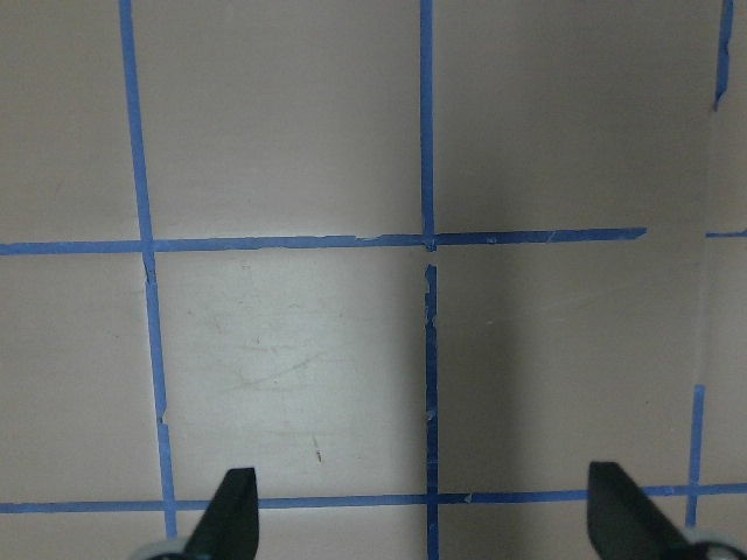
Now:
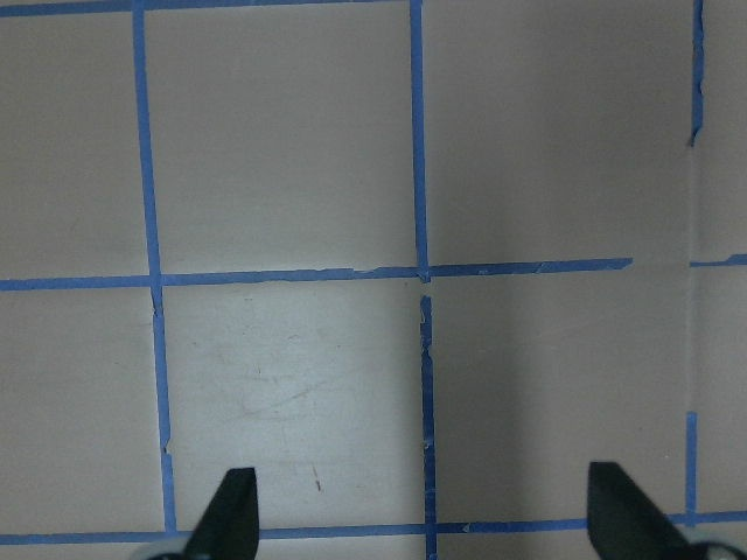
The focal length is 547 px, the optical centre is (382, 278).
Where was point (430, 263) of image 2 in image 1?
[436, 231]
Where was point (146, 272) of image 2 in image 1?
[137, 237]
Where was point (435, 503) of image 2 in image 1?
[437, 474]
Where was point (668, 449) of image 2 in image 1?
[673, 422]
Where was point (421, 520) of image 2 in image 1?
[423, 491]
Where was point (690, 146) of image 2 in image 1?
[713, 110]
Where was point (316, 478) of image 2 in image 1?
[317, 449]
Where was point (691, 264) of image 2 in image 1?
[708, 234]
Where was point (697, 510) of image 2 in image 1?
[700, 482]
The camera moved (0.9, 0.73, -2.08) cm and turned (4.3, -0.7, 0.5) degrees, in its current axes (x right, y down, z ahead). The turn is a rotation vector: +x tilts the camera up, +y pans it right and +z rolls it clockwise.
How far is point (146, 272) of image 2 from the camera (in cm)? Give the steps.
In image 1: (137, 237)
Lens distortion: small
Without the rotation = (137, 237) rotated by (-4.3, 0.7, -0.5) degrees = (145, 280)
Disparity in y = 280 - 272 = 8 px, too small to triangulate
Depth ≈ 48.5 cm
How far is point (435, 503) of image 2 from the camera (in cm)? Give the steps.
In image 1: (437, 474)
Lens distortion: small
Without the rotation = (437, 474) rotated by (-4.3, 0.7, -0.5) degrees = (447, 521)
Disparity in y = 521 - 503 = 18 px
Pixels from centre = 521 - 278 = 243 px
Depth = (focal length * move down - pixels from centre * move ahead) / disparity = (547 * 0.73 - 243 * (-2.08)) / 18 = (399.31 - (-505.44)) / 18 = 904.75 / 18 = 50.3 cm
